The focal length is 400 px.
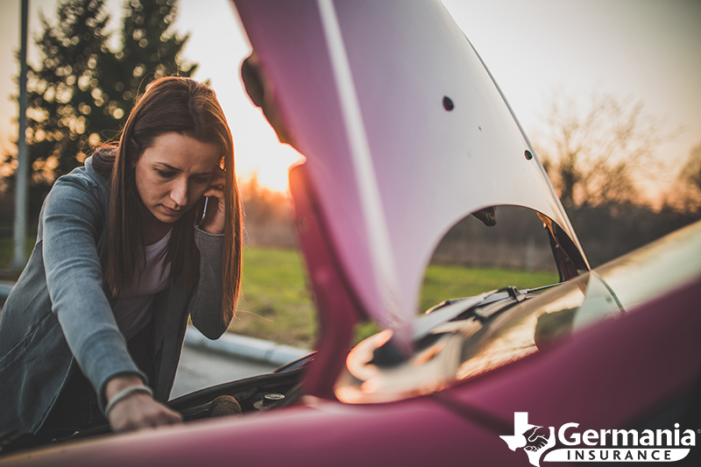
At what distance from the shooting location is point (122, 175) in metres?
1.42

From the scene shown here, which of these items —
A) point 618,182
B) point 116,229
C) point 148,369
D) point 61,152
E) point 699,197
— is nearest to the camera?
point 116,229

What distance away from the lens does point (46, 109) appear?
1445 centimetres

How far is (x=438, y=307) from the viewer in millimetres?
1497

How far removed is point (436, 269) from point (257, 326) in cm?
471

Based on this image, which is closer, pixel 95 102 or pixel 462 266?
pixel 462 266

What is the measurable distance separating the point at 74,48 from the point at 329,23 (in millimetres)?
17955

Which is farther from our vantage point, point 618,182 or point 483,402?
point 618,182

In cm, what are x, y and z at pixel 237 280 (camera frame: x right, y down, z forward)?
(-50, 21, 177)

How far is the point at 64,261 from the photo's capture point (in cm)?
110

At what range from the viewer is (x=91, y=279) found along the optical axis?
1.08 m

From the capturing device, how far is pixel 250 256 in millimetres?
14727

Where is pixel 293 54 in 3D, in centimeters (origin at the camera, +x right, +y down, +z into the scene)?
(-11, -36, 81)

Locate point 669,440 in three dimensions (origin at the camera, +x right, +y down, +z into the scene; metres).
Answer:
(0.55, 0.36, 0.69)

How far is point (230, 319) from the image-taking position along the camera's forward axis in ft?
5.92

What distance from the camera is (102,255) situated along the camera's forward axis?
55.5 inches

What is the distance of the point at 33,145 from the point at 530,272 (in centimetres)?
1653

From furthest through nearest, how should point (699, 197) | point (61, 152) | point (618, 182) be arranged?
point (61, 152) > point (618, 182) > point (699, 197)

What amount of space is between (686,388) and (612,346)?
0.15 metres

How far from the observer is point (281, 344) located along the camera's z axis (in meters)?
4.76

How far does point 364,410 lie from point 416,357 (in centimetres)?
15

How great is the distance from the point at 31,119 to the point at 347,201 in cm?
1781

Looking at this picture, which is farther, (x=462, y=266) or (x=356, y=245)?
(x=462, y=266)
